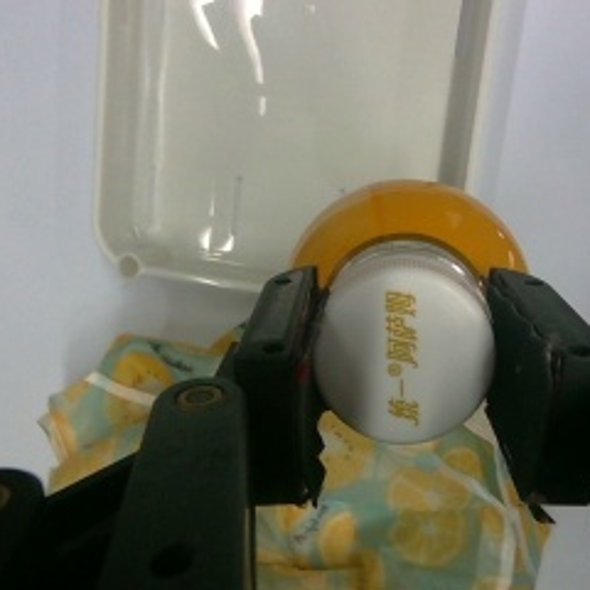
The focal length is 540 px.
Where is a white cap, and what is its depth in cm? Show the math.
Position in the image: (406, 345)
Endpoints: (318, 341), (492, 341)
Size in pixels = 492 - 318 = 174 px
Real size: about 3.0 cm
Depth = focal length * real size / size in pixels = 540 * 3.0 / 174 = 9.3 cm
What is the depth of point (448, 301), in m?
0.089
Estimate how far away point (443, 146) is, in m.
0.305
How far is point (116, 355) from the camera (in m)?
0.297
